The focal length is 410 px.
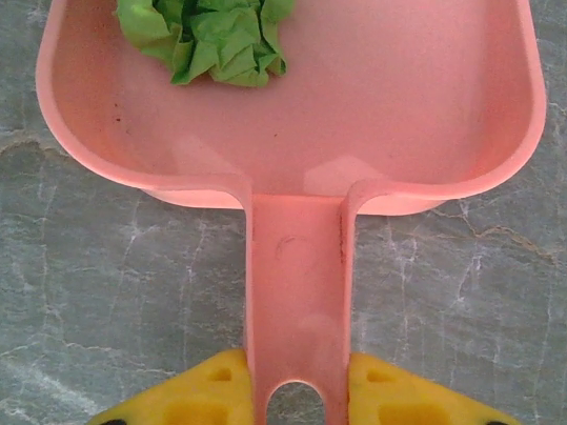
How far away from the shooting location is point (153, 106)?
0.14m

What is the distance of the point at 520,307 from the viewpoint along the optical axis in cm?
13.9

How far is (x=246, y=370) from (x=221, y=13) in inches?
4.02

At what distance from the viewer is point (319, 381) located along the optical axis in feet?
0.29

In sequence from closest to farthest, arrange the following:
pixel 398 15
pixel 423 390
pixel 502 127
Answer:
pixel 423 390
pixel 502 127
pixel 398 15

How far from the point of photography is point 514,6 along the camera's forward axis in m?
0.12

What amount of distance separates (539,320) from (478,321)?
0.077ft

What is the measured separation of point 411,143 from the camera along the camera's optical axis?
0.459 ft

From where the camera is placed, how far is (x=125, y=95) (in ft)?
0.45

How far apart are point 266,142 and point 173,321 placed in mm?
65

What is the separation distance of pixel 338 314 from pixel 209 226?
6.0cm

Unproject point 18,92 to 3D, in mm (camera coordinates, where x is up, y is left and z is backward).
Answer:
(38, 84, -136)

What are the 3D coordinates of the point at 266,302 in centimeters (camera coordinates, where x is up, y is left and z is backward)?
(-2.0, 0.4, -9.3)

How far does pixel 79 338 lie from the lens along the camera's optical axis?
12.7 cm

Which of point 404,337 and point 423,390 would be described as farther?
point 404,337

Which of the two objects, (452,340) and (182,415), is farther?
(452,340)

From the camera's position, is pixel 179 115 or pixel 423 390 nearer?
pixel 423 390

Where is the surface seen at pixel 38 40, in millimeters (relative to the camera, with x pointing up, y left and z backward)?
(56, 80, -138)

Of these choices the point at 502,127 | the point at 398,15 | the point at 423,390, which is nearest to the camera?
the point at 423,390

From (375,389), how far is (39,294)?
0.352 ft

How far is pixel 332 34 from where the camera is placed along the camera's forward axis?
5.80 inches

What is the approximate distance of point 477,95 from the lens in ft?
0.46
